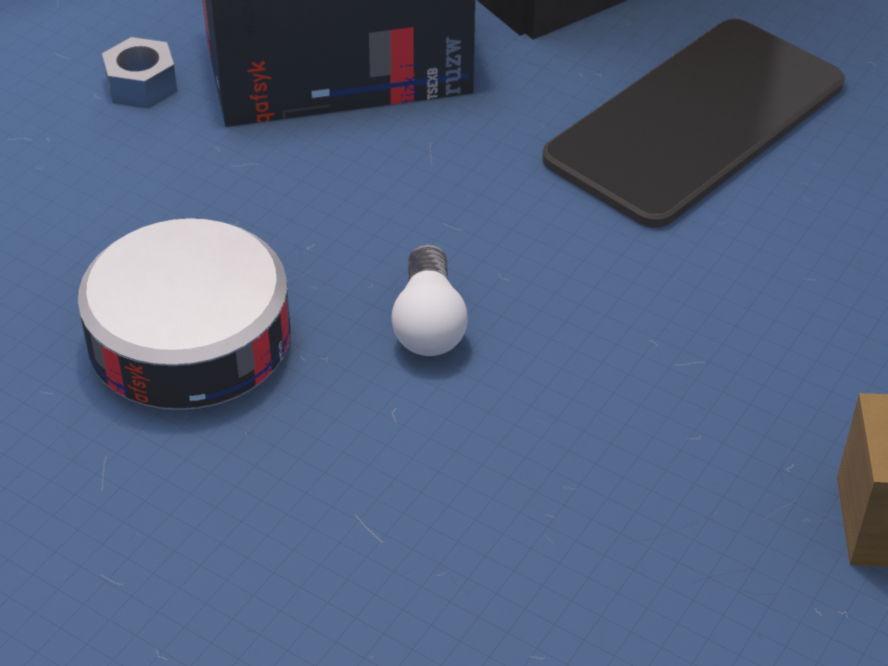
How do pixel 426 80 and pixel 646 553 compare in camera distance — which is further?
pixel 426 80

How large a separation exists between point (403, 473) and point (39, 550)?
14.2 cm

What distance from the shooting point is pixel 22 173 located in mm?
795

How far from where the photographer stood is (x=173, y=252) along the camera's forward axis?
0.706 m

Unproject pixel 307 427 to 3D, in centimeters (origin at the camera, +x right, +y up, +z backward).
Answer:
(-5.5, -3.8, -68.5)

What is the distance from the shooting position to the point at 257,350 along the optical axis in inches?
26.87

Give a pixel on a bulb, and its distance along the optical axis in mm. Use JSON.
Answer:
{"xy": [429, 305], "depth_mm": 692}

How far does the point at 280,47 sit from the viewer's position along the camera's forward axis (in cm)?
79.3

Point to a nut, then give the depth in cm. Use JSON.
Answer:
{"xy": [140, 72], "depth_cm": 82.1}

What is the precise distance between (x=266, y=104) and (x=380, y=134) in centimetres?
5.6

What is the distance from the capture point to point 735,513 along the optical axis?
65.6cm

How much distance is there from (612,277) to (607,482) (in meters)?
0.116

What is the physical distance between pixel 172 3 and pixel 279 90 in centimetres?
11.8

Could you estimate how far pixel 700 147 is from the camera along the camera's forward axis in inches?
31.40

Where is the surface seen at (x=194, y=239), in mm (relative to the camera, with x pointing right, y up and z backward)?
(-104, 39, -712)

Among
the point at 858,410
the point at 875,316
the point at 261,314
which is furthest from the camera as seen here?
the point at 875,316

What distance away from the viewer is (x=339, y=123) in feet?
2.696

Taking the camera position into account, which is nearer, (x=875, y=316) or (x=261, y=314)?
(x=261, y=314)

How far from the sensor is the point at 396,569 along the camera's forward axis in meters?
0.636
